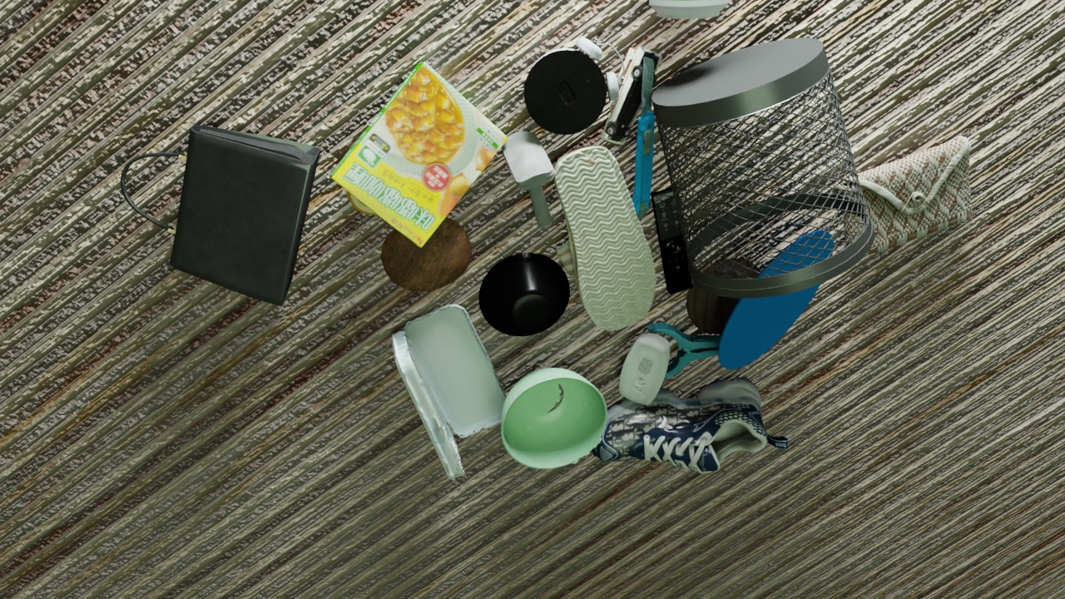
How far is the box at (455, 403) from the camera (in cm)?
100.8
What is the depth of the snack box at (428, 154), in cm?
87.9
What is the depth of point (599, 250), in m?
0.95
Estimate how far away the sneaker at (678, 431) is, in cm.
109.9
